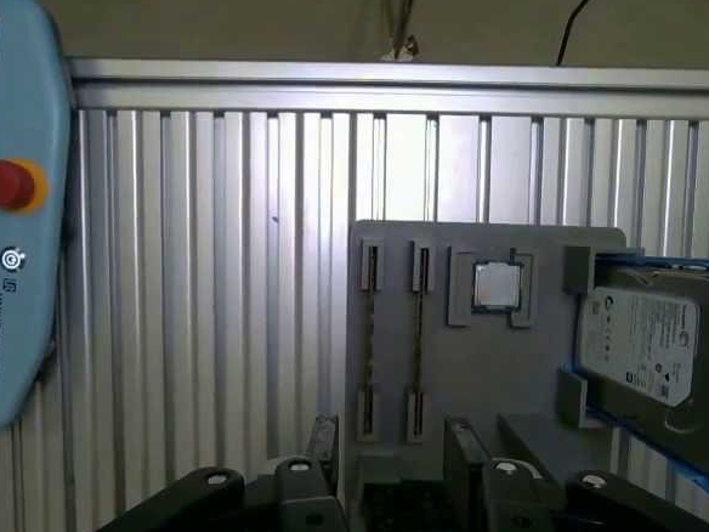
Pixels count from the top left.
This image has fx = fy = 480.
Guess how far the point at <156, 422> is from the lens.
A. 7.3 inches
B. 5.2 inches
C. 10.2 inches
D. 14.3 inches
D.
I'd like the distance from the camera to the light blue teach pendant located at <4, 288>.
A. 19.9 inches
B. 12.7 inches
B.
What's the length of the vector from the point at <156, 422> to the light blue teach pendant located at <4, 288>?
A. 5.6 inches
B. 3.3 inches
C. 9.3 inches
A.
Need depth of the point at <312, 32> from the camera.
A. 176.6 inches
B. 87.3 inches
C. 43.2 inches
C.
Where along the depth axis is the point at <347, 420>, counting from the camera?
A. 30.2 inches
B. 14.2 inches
B.
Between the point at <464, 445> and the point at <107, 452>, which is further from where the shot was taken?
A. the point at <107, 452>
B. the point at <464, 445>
A.
